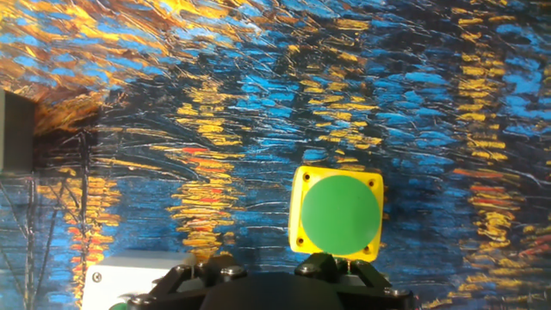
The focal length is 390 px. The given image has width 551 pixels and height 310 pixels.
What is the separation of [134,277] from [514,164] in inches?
14.22

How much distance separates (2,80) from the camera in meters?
0.389

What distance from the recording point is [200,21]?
0.393 m

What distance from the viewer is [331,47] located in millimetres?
390

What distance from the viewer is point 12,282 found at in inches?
14.74

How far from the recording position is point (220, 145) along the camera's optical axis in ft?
1.260

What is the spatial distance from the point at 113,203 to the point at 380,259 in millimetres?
264

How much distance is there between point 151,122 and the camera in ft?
1.266

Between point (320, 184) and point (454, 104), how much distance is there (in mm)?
181

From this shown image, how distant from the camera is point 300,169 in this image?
31.9 centimetres

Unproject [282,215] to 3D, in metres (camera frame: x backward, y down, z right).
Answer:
(-0.379, 0.063, 0.005)

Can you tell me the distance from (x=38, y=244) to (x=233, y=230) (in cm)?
18.9

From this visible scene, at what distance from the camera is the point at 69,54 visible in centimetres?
39.1

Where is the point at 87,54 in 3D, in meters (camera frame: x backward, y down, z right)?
(-0.391, -0.097, -0.191)

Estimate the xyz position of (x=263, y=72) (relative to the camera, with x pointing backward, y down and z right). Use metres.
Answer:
(-0.389, -0.079, -0.015)

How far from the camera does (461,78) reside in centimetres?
38.8

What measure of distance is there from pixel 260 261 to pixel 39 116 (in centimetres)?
26.0

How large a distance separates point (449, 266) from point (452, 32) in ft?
0.755
